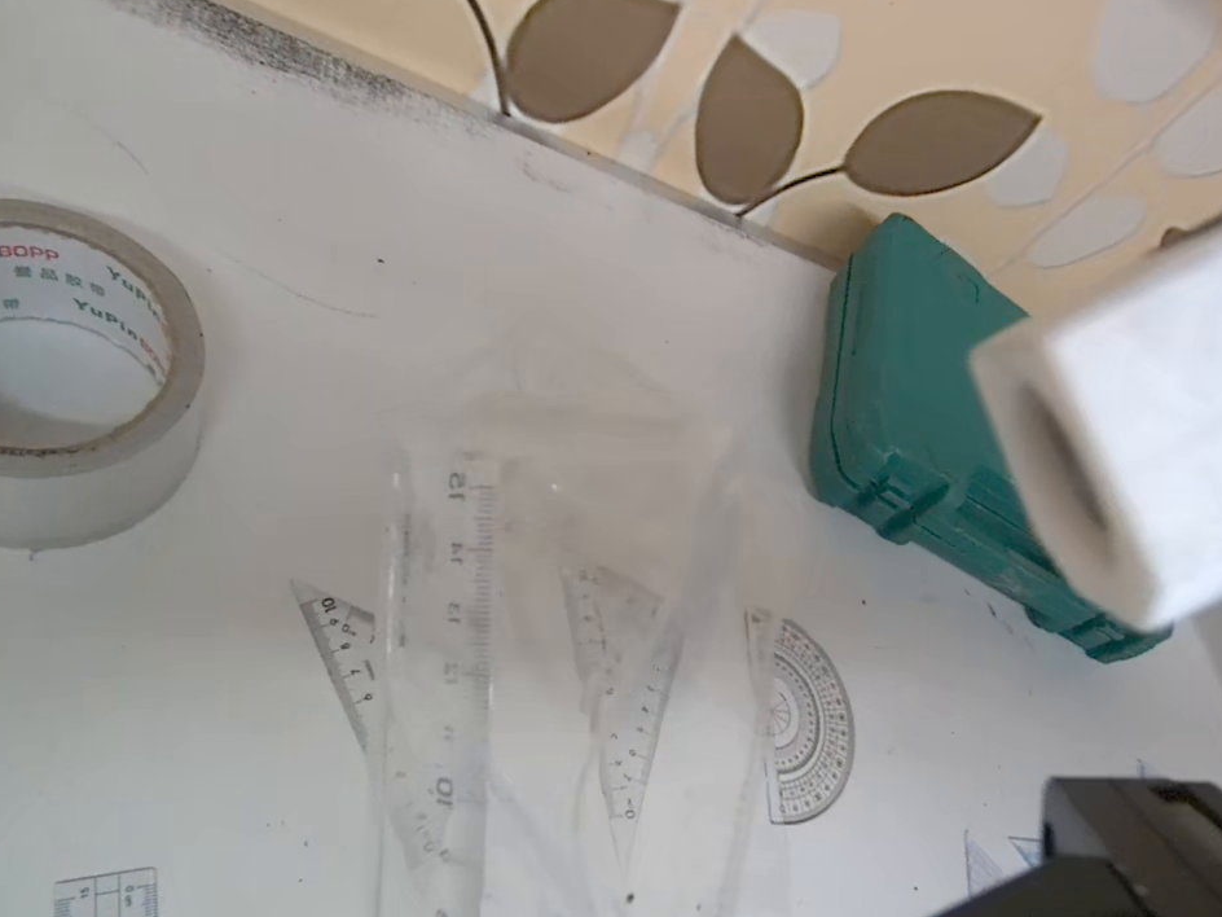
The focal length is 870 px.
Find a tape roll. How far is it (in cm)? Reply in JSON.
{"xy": [11, 330], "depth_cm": 31.1}
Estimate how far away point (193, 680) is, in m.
0.299
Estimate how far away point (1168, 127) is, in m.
0.541
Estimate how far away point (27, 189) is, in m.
0.337
